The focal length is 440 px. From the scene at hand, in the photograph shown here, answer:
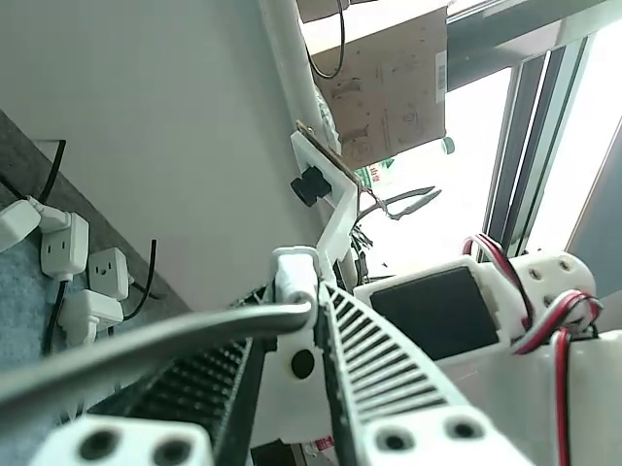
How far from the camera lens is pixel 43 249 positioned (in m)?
0.339

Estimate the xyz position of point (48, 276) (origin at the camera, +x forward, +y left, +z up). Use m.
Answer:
(0.339, 0.202, -0.032)

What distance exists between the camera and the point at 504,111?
3.638 ft

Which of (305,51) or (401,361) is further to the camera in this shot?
(305,51)

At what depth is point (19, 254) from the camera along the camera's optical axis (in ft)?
1.042

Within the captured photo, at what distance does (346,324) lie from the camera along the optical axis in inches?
4.44

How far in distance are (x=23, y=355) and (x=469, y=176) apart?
3.919ft

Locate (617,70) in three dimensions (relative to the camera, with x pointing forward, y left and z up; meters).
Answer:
(1.090, -0.766, 0.409)

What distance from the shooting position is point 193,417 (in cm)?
8.2

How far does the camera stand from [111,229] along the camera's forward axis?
49.6 centimetres

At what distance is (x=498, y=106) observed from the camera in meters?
1.099

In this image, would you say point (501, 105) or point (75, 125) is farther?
point (501, 105)

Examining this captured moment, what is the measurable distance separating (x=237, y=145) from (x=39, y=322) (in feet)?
0.856

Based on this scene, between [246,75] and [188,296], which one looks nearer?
[246,75]

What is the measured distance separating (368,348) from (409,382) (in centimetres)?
1.4

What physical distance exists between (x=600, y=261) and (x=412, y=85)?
4.601 ft

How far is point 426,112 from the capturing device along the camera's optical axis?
22.54 inches

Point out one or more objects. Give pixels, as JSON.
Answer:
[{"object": "white two-prong plug", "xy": [293, 277]}]
